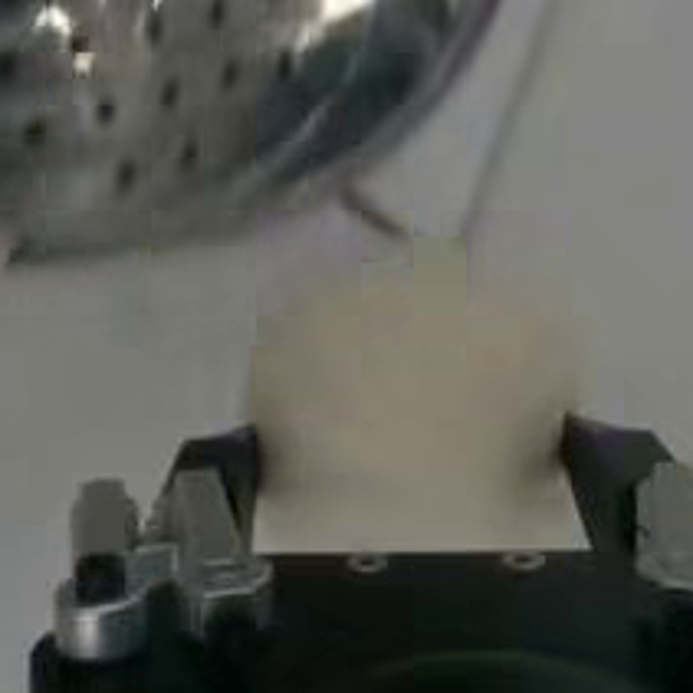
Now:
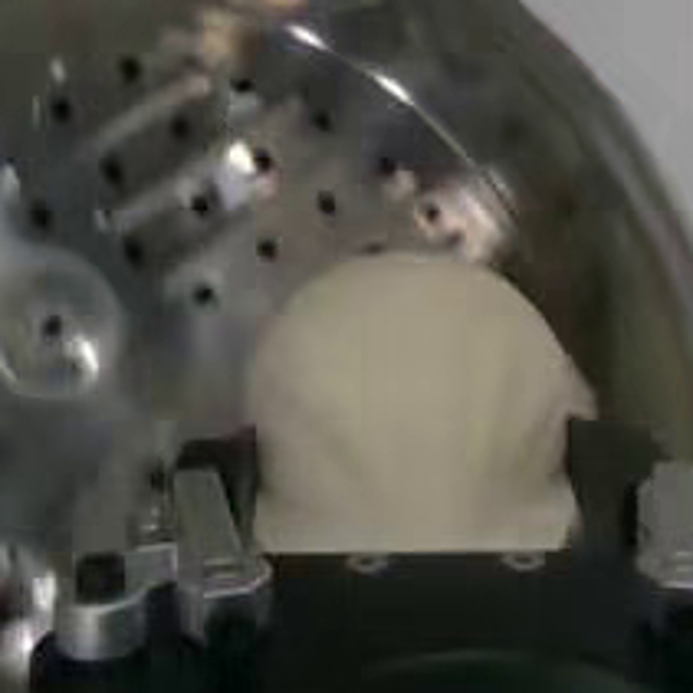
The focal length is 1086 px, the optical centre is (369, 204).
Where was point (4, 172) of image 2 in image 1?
out of view
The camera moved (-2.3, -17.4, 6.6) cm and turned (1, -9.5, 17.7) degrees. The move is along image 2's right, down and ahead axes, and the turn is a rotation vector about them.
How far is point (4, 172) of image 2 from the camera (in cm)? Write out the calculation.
Same point in image 1: out of view, so can't triangulate
Depth by eye ≈ 30.9 cm
